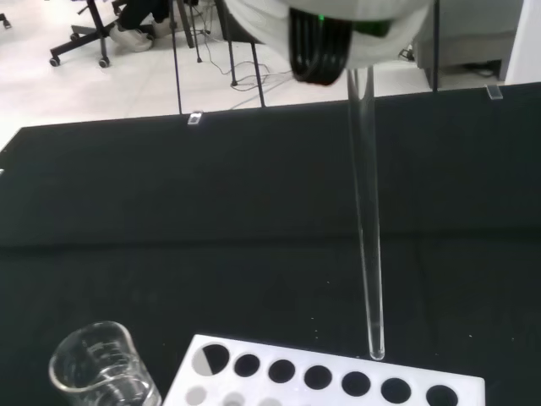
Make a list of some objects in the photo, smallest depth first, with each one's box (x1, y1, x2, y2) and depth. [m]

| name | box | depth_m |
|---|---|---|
| clear glass beaker | [49, 321, 161, 406] | 0.467 |
| black office chair | [49, 0, 154, 68] | 3.375 |

